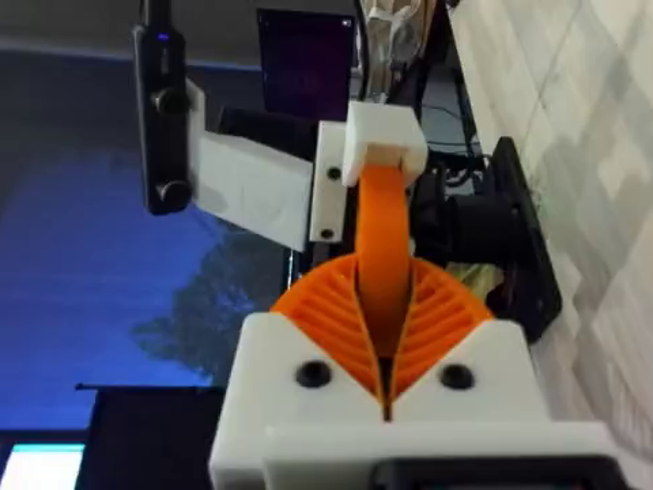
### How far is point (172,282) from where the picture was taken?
2.47 m.

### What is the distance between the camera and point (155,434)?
1.62 m.

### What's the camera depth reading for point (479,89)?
0.59 m.

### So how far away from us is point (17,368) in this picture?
2.22 m.

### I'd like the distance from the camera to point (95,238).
2.58 m.

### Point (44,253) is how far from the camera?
2.51 m.

